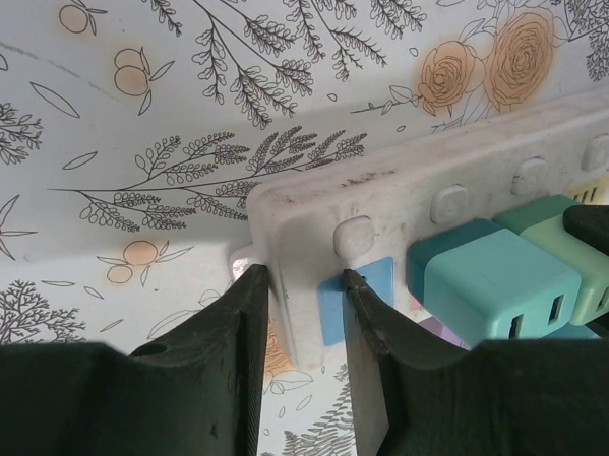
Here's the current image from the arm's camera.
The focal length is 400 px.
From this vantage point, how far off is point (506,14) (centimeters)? around 16.3 cm
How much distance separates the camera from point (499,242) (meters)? around 0.146 m
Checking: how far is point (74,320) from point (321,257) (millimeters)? around 95 mm
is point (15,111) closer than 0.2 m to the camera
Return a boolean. true
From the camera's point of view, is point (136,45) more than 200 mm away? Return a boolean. false
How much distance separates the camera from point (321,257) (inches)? around 5.5 in
